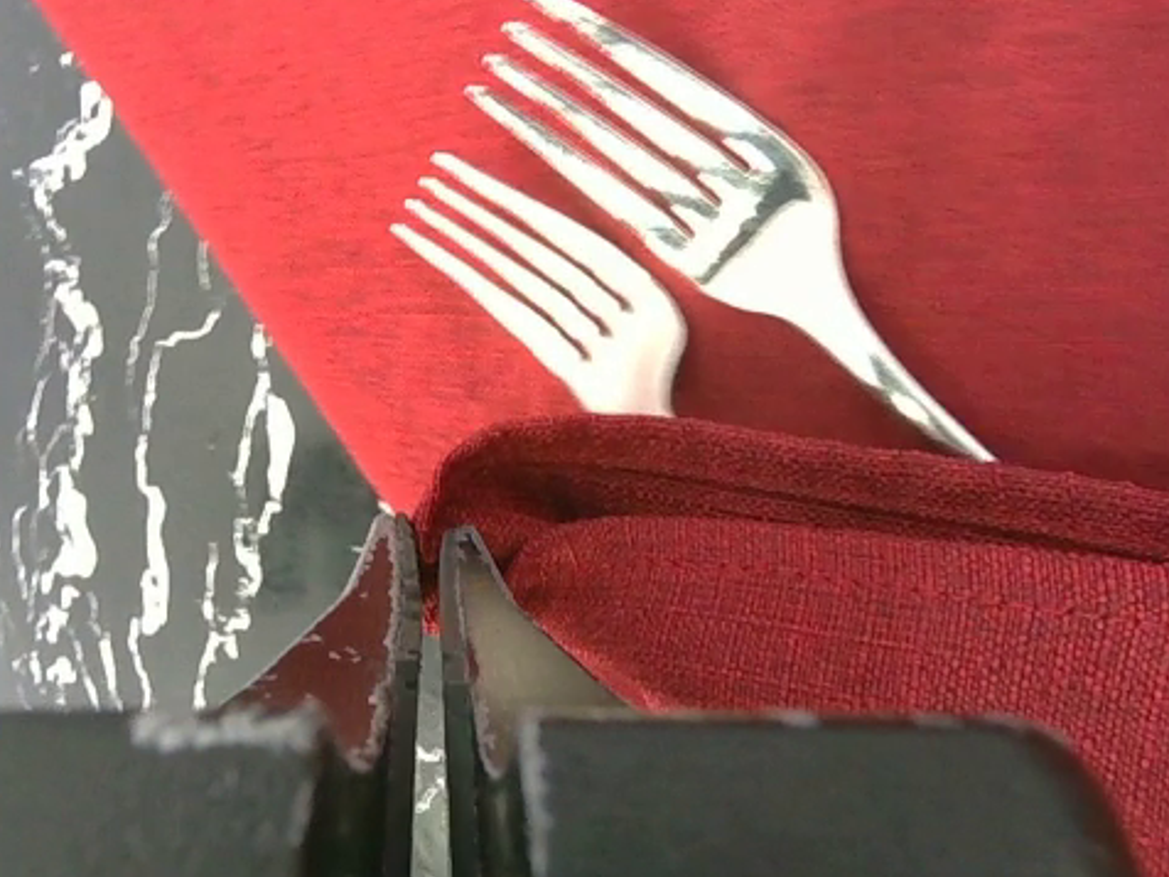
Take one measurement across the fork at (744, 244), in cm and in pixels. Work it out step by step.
Actual span: about 2.6 cm
Edges: (709, 293), (808, 158)
Span in pixels = sqrt((808 - 709)^2 + (293 - 158)^2) = 167 px
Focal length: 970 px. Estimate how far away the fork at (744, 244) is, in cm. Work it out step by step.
Depth = focal length * actual span / span in pixels = 970 * 2.6 / 167 = 15.1 cm
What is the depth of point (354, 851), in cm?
4.7
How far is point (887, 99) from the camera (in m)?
0.138
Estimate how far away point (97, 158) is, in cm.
29.6
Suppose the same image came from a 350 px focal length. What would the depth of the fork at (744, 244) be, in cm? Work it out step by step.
Depth = focal length * actual span / span in pixels = 350 * 2.6 / 167 = 5.4 cm
